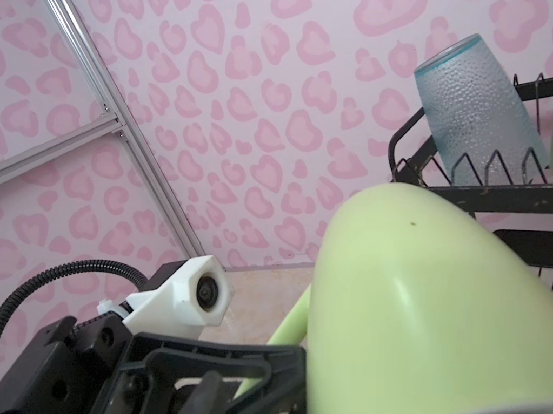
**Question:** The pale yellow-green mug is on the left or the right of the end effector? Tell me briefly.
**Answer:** right

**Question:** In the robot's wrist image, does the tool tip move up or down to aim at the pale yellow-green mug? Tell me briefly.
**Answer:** Up, in its own frame.

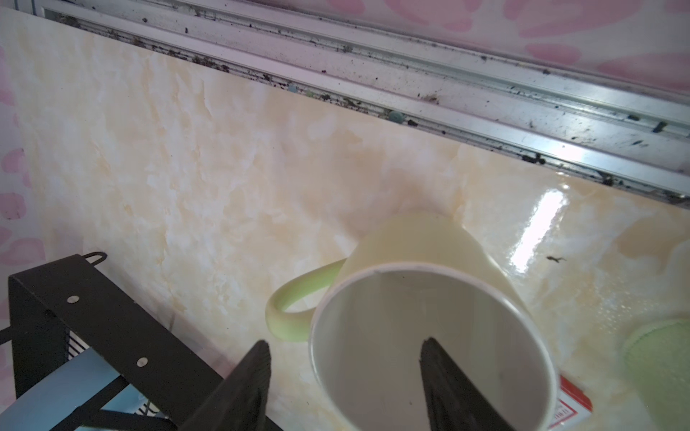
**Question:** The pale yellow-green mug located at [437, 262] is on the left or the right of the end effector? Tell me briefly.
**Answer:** right

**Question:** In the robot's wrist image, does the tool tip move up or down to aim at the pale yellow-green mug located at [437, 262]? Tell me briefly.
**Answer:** Up, in its own frame.

